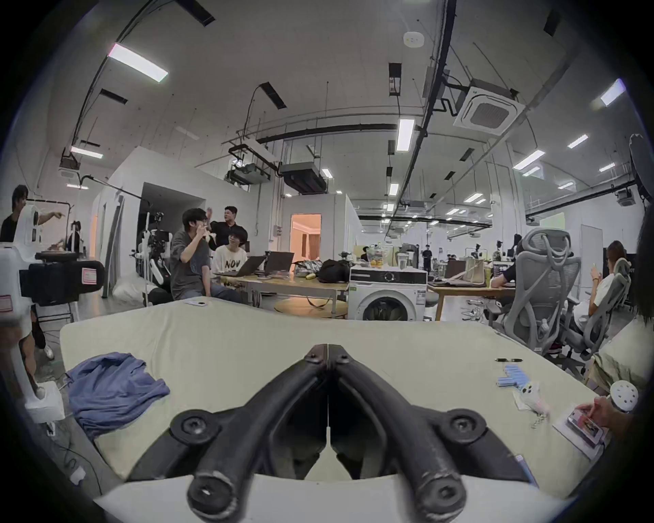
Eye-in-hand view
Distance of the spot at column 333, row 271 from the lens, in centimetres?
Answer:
About 142.0 cm
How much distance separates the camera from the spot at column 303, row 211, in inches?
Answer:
About 261.0 in
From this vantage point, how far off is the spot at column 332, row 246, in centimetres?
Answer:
About 655.0 cm
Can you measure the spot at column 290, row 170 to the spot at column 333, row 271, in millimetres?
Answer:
About 4714 mm
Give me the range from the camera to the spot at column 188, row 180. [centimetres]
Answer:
About 378.8 cm
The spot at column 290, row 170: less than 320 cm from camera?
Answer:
Nope
